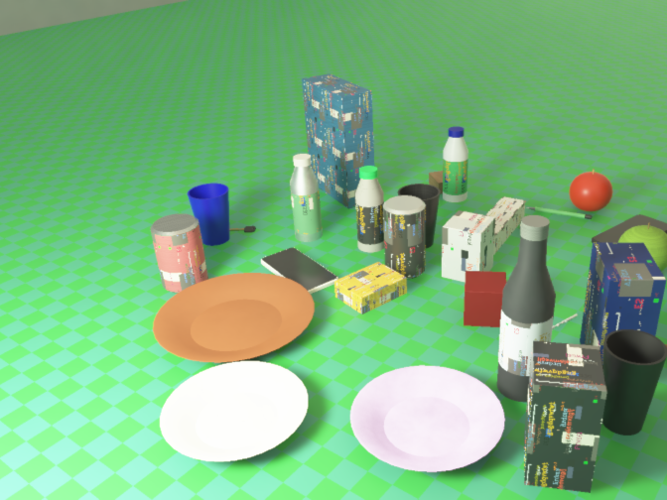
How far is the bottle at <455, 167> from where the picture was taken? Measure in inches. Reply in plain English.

Relative to the camera, the bottle at <455, 167> sits at a depth of 51.4 inches.

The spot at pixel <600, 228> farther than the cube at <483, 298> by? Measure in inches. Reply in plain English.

Relative to the cube at <483, 298>, the spot at pixel <600, 228> is further back by 10.4 inches.

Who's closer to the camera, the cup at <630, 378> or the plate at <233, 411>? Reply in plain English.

Checking the cup at <630, 378> against the plate at <233, 411>, the one with less depth is the cup.

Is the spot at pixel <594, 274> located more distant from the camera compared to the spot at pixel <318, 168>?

No

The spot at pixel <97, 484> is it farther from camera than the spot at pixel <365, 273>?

No

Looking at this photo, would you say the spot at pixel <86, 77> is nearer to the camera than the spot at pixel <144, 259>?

No

